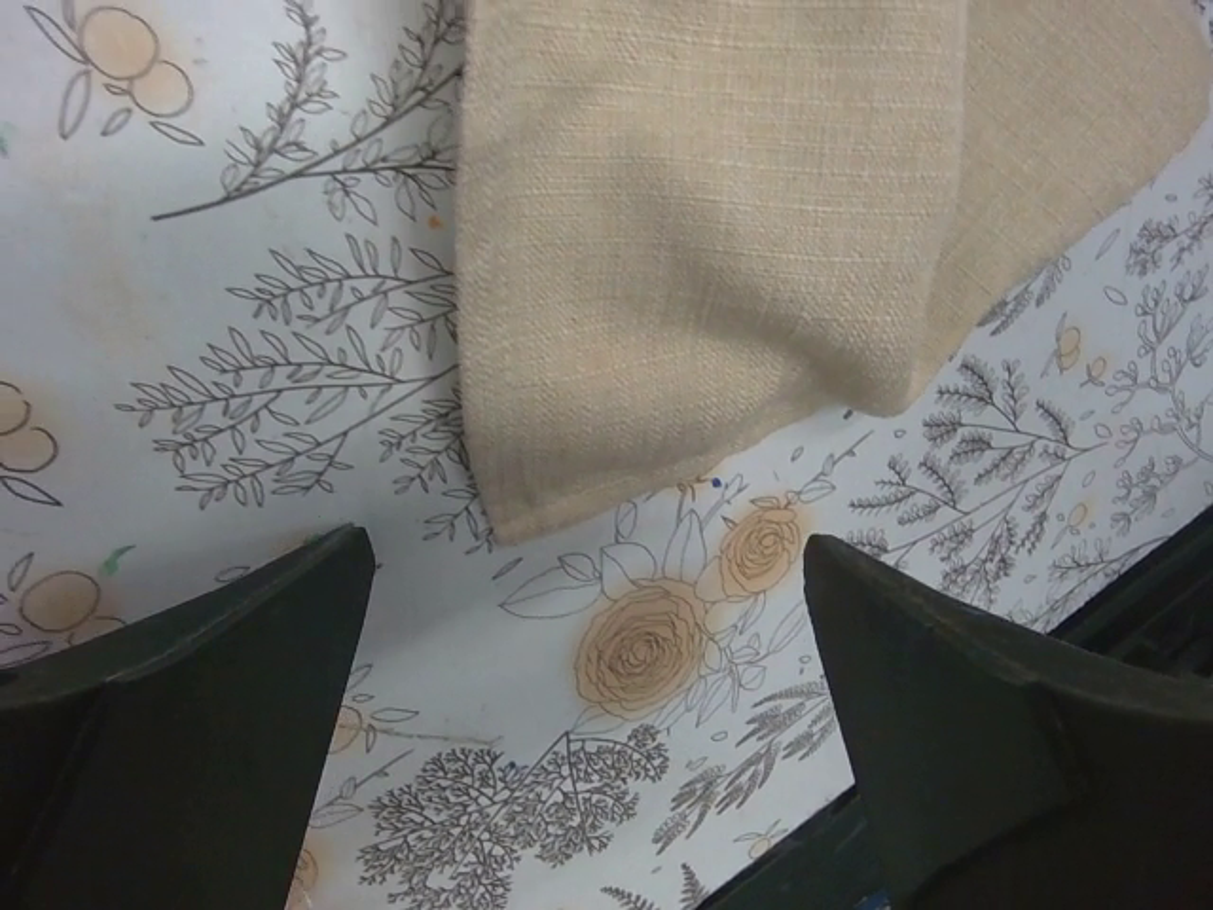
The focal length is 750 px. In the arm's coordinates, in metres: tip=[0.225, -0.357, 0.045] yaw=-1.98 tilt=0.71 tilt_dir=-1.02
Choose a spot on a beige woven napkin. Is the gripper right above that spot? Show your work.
Beige woven napkin: at (743, 213)
Where the gripper would land: (549, 521)
Offset right in the image ~ 0.023 m
Offset up in the image ~ 0.065 m
Image right, in the arm's axes = (cos(yaw), sin(yaw)) = (cos(-1.98), sin(-1.98)) = (-0.398, -0.917)
Image up, in the arm's axes = (-sin(yaw), cos(yaw)) = (0.917, -0.398)
Move = offset right * image right + offset up * image up = 0.023 * (-0.398, -0.917) + 0.065 * (0.917, -0.398) = (0.050, -0.047) m
Goal = tip + move = (0.225, -0.357) + (0.050, -0.047) = (0.275, -0.404) m
Length of the move = sqrt(0.050**2 + (-0.047)**2) = 0.069 m
Lined up (within 0.02 m)? 0.069 >= 0.02, so no
